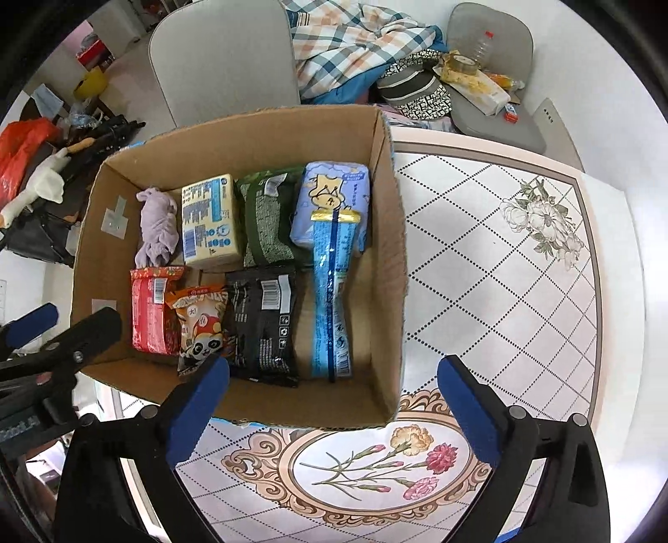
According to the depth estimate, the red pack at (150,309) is 0.23 meters from the camera.
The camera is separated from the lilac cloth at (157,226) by 0.24 meters.
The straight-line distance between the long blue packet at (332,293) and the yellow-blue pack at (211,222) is 0.14 meters.
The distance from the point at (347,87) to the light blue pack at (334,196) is 0.56 meters.
